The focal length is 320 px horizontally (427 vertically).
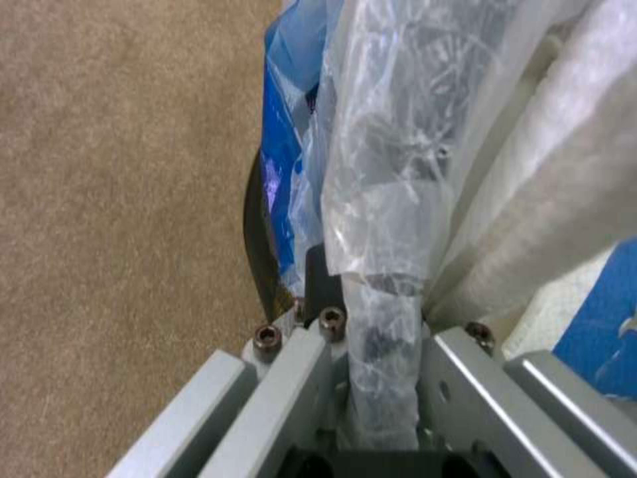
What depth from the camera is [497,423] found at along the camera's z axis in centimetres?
6.8

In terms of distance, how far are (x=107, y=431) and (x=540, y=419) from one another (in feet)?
1.106

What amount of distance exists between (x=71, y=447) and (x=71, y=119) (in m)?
0.256

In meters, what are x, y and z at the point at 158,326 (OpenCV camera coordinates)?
(-0.160, 0.063, 0.324)

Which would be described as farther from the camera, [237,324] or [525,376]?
[237,324]

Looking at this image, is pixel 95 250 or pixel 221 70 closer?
pixel 95 250

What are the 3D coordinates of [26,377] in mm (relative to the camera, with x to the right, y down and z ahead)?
(-255, 89, 280)

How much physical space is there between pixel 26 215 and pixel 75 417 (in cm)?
15.9

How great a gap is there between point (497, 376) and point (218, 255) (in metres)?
0.326

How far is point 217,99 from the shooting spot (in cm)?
41.9

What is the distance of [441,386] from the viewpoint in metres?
0.088

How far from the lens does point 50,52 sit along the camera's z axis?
37.2cm

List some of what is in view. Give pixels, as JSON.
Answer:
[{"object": "bag", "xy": [385, 200]}]

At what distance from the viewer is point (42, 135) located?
342 millimetres

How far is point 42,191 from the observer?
0.326 metres

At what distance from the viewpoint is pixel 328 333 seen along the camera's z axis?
3.99 inches

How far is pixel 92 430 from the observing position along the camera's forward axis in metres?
0.284

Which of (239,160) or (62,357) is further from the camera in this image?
(239,160)
